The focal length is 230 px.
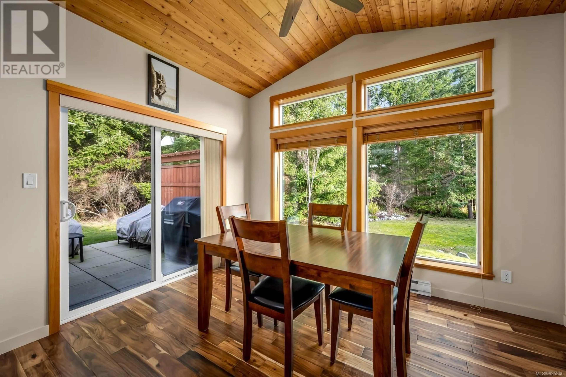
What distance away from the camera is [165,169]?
114 inches

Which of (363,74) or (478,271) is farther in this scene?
(363,74)

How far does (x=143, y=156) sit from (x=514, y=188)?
385cm

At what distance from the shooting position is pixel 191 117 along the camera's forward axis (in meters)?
3.08

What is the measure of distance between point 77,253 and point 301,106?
3.26 meters

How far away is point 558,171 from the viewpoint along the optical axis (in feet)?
6.81

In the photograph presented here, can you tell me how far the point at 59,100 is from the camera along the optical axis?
1.98 m

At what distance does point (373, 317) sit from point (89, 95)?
2.86 meters

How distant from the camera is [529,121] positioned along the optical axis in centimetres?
218

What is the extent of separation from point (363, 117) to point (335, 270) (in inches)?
90.0

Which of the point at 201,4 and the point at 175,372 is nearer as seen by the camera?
the point at 175,372

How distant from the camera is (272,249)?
5.64ft

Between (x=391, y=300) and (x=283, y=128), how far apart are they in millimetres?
2962

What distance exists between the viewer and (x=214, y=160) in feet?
11.3

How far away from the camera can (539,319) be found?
2.13 m

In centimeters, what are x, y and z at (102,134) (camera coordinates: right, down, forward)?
(-182, -54, 236)

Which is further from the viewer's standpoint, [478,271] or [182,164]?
[182,164]

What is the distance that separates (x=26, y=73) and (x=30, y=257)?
146cm

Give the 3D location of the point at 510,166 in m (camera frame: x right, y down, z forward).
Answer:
(2.19, -0.21, 2.25)

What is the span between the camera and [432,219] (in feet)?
8.96

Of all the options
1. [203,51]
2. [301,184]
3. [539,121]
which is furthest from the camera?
[301,184]

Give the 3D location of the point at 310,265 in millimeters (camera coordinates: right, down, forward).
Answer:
(159, 452, 1379)

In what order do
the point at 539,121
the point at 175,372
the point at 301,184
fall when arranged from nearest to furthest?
the point at 175,372 < the point at 539,121 < the point at 301,184
